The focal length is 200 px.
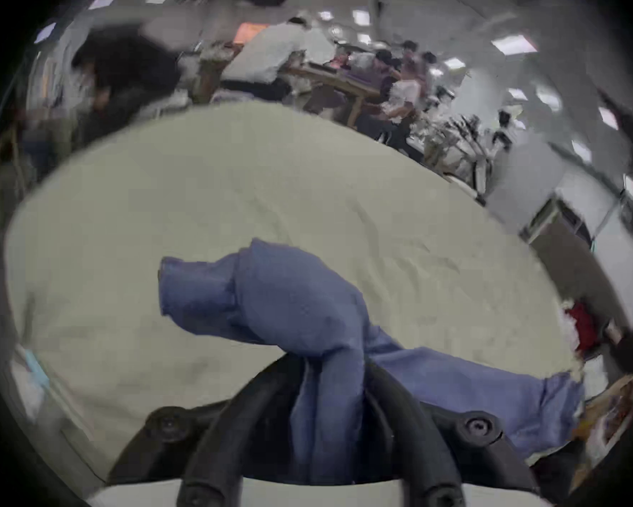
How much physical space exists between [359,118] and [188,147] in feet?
6.275

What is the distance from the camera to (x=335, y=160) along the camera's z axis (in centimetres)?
50.1

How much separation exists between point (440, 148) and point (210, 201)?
4514 mm

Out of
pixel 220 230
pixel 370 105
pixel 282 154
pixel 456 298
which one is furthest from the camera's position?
pixel 370 105

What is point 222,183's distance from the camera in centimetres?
29.5

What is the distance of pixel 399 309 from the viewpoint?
0.221 metres

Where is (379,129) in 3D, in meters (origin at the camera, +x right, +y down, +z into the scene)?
(0.632, -1.283, 1.782)

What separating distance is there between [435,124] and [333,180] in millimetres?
3637

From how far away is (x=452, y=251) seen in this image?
362 millimetres

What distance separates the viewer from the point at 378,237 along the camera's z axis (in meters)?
0.309

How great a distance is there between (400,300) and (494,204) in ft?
11.420

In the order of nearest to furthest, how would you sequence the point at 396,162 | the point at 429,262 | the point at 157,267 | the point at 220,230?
1. the point at 157,267
2. the point at 220,230
3. the point at 429,262
4. the point at 396,162

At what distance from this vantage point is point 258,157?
0.393 m

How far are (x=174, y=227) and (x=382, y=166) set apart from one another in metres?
0.607

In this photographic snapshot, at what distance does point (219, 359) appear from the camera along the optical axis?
13.8 cm

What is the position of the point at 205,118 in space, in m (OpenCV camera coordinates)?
(-0.392, -0.471, 0.544)

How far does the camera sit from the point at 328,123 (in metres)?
0.863

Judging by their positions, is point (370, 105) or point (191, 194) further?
point (370, 105)

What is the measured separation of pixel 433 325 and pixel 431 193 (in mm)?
531

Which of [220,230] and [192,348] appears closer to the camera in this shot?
[192,348]

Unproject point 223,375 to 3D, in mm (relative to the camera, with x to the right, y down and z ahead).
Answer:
(-74, 95, 130)

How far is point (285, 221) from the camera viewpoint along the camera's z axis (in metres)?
0.272

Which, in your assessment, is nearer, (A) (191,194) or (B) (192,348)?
(B) (192,348)
